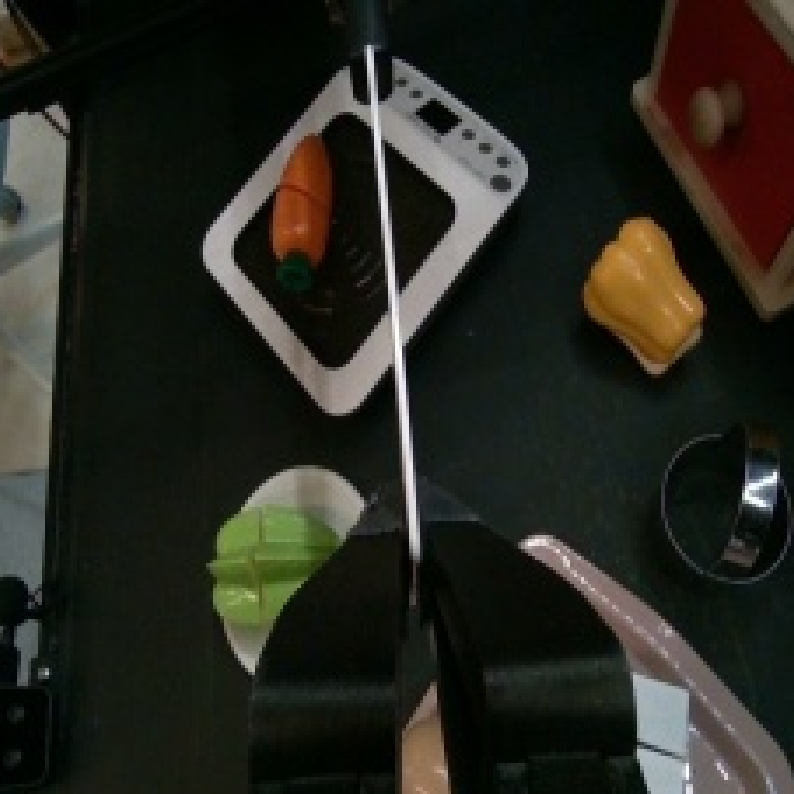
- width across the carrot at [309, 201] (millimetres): 41
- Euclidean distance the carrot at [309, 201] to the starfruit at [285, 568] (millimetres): 207
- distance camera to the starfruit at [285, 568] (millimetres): 314
